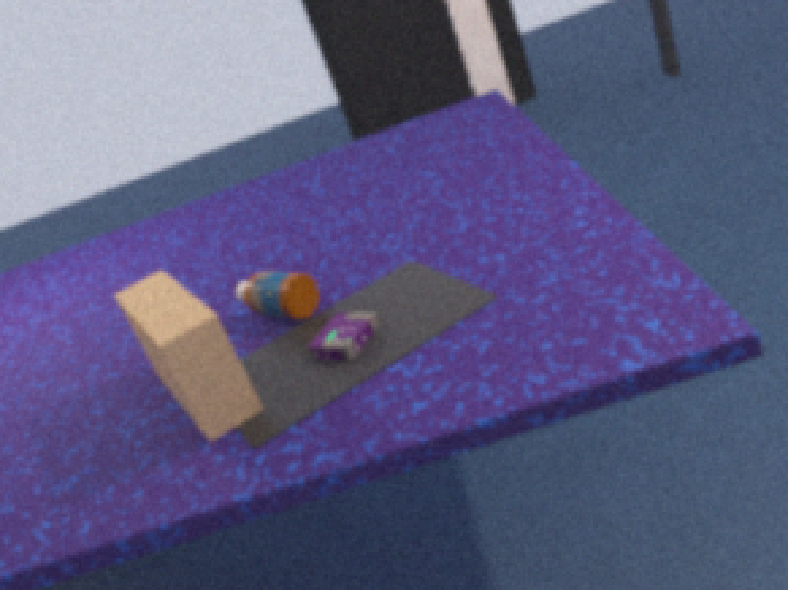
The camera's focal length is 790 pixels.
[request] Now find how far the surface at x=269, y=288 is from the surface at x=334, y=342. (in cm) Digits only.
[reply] 16.4
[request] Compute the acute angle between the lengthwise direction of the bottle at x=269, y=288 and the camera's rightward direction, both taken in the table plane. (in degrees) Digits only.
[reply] 36
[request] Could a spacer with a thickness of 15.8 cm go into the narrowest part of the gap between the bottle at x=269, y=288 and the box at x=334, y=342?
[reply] Nope.
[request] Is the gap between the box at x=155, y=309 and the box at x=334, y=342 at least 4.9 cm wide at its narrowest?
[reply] Yep.
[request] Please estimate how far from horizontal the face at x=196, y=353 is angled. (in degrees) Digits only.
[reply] 90
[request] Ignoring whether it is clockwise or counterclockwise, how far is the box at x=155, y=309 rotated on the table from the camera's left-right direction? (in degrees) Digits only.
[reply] 58
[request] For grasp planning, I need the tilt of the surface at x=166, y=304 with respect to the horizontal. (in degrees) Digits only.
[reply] 0
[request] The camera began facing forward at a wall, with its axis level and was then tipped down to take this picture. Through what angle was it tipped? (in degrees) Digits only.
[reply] 26
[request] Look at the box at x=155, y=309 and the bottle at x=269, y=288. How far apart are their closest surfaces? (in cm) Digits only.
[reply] 7.9
